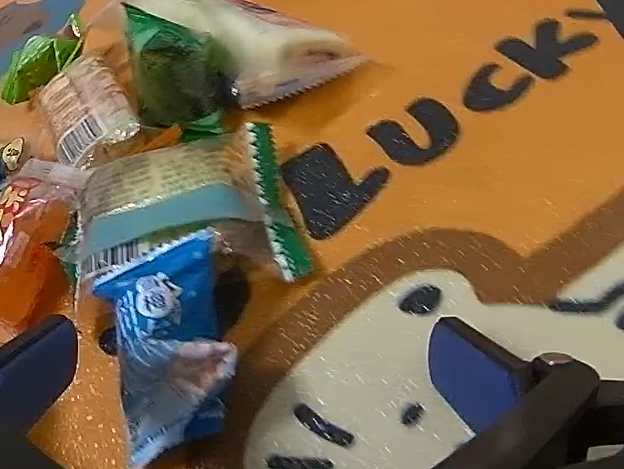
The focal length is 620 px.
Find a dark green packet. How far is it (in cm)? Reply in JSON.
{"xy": [180, 77], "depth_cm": 23.6}
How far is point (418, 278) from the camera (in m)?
0.172
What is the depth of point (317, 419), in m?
0.153
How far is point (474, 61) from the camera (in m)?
0.226
